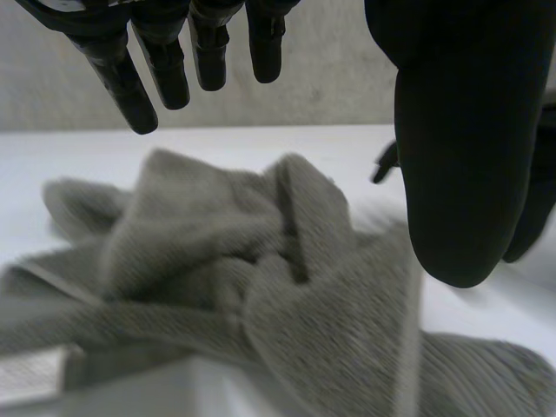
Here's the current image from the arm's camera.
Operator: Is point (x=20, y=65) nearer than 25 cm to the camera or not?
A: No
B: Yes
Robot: A
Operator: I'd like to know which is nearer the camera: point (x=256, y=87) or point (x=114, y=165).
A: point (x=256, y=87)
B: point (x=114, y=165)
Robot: B
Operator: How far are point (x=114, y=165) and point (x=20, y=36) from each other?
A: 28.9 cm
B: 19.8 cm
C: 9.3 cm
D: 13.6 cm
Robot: A
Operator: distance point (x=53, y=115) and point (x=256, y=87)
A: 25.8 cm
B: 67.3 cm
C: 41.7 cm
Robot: C
